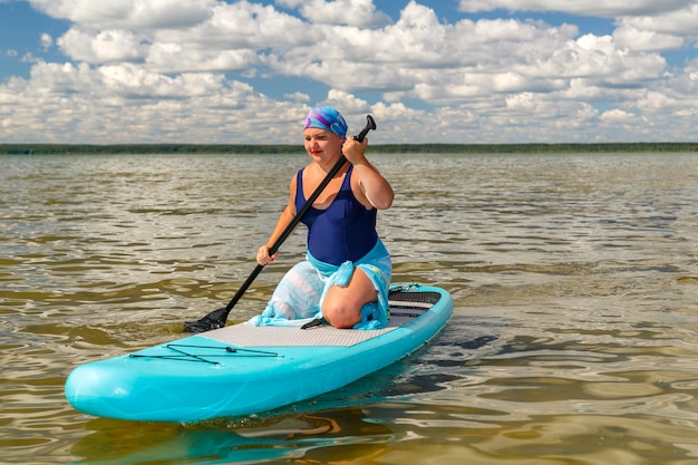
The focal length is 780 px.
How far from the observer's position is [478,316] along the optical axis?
316 inches

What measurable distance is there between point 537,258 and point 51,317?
7.17 metres

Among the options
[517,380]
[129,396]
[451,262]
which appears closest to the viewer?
[129,396]

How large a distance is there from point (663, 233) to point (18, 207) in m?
16.4

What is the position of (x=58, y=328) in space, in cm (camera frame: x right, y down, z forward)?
(-276, 91, 741)

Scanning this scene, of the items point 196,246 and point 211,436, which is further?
point 196,246

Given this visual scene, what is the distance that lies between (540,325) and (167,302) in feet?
13.3

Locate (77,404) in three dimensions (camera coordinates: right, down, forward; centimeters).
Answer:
(-160, 101, 460)

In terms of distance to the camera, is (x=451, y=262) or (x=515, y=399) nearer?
(x=515, y=399)

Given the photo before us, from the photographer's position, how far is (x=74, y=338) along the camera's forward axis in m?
7.03

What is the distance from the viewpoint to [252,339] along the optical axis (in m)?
5.60

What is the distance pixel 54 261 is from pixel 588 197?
60.2ft

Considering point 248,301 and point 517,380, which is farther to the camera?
point 248,301

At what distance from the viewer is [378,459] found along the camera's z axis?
4.19m

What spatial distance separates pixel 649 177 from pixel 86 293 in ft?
120

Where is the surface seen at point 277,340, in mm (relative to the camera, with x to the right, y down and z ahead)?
(-516, 776, 5586)

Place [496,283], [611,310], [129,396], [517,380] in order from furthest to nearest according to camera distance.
1. [496,283]
2. [611,310]
3. [517,380]
4. [129,396]

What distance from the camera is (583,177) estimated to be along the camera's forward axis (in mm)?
42000

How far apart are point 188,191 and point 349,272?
84.5 feet

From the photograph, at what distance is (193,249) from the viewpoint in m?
13.1

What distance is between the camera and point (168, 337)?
7039 mm

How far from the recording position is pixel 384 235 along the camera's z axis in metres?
15.0

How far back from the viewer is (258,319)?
6.17 metres
